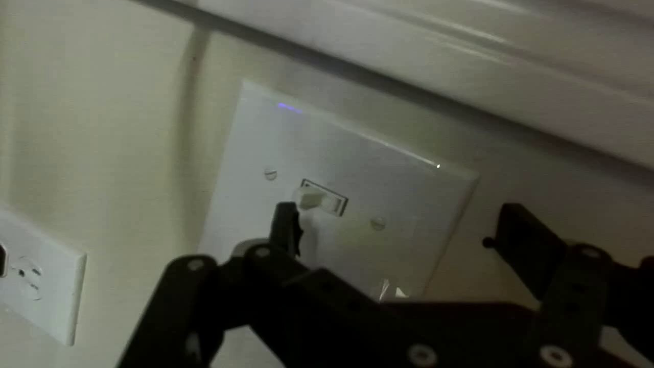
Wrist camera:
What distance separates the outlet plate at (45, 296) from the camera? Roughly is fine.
27 centimetres.

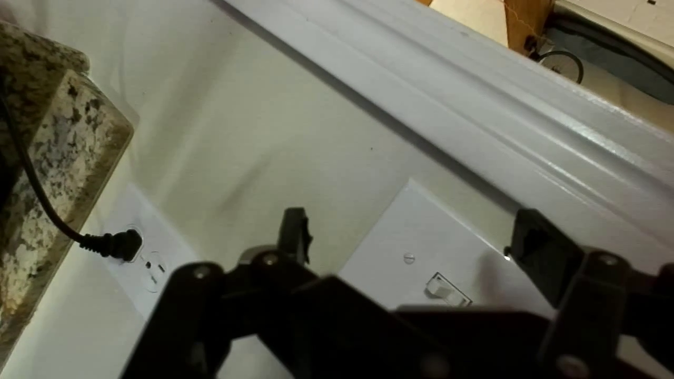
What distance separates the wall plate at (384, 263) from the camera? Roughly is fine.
24 centimetres.

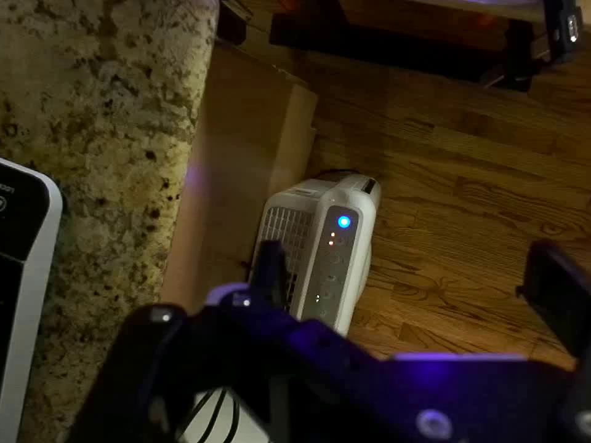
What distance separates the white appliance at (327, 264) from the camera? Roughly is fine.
88 centimetres.

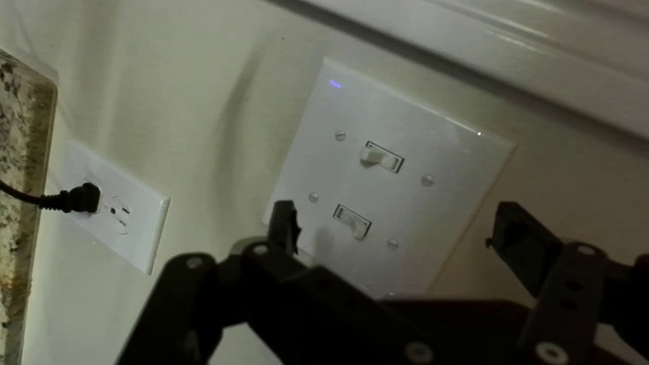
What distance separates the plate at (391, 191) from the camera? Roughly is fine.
23 centimetres.

